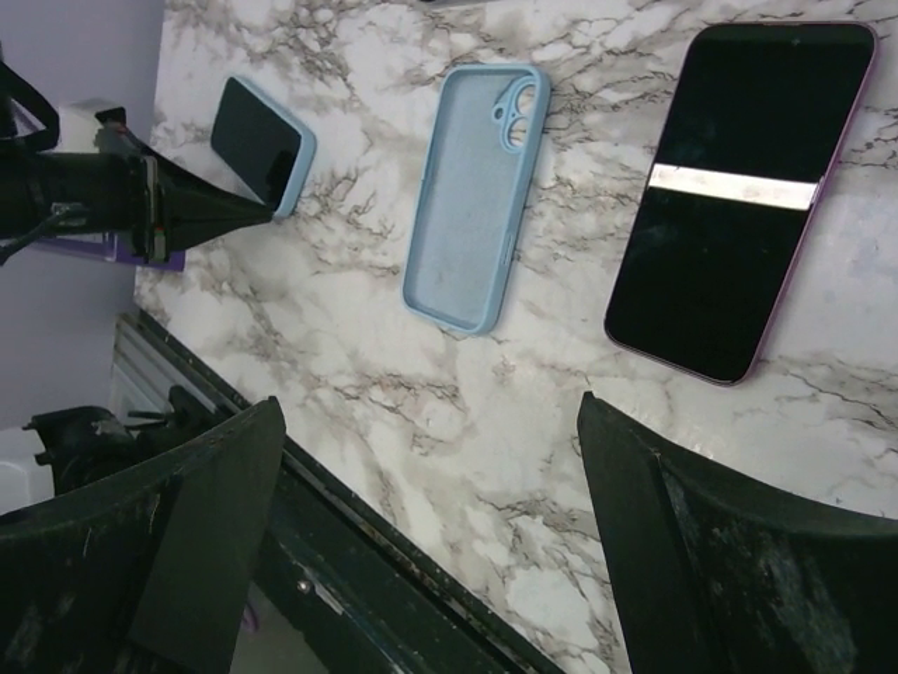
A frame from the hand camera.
**Need the left-right offset of the phone seen at [768, 91] wrt the fingertips. A rough figure will do. Reply in plain English.**
Lining my fingers up with the phone seen at [768, 91] takes a sideways move of 0.13 m to the right.

**how far ahead along the gripper direction is the phone seen at [768, 91]
A rough figure will do. Reply in plain English.**
The approach-axis offset between the TCP and the phone seen at [768, 91] is 0.14 m.

**Compute the depth of the blue case seen at [481, 160] in camera coordinates. A rough figure will do. Reply in plain English.**
The depth of the blue case seen at [481, 160] is 0.32 m.

